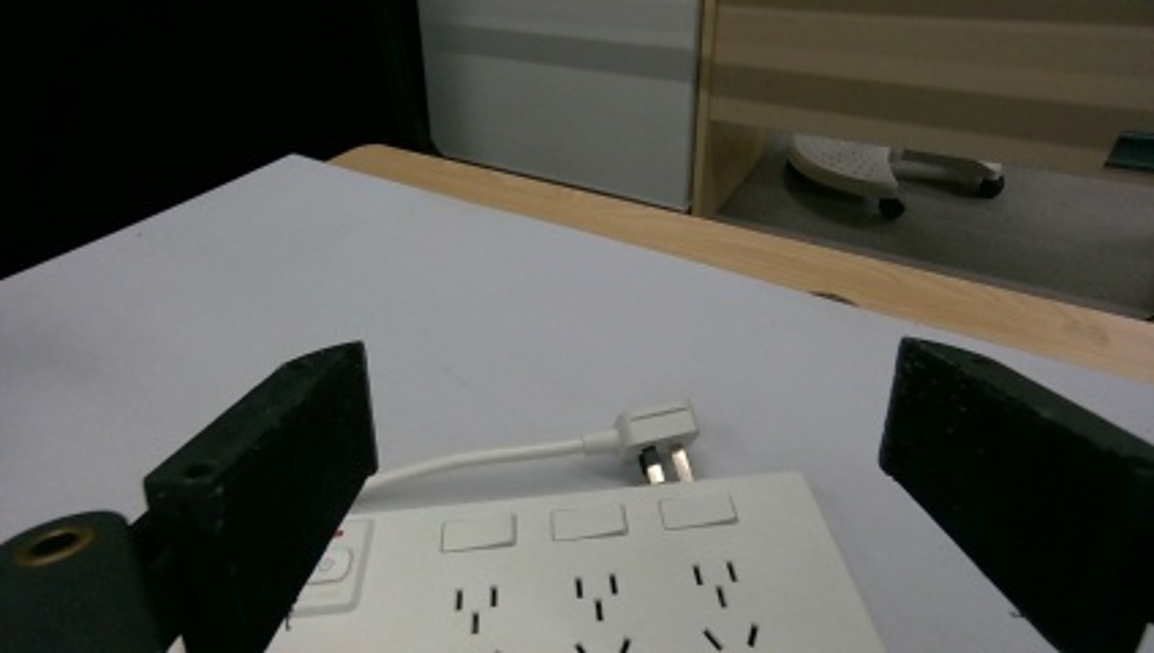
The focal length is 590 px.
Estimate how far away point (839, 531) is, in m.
0.253
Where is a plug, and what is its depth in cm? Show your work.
Position in the image: (660, 431)
Opposite edges: (617, 446), (693, 439)
Size in pixels = √((693 − 617)² + (446 − 439)²) = 76 px
Actual size ≈ 3.6 cm
Depth = focal length × actual size / size in pixels = 590 × 3.6 / 76 = 27.9 cm
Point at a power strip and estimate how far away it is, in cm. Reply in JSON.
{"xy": [679, 564], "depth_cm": 22.0}
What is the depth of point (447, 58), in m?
1.607
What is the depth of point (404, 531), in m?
0.236
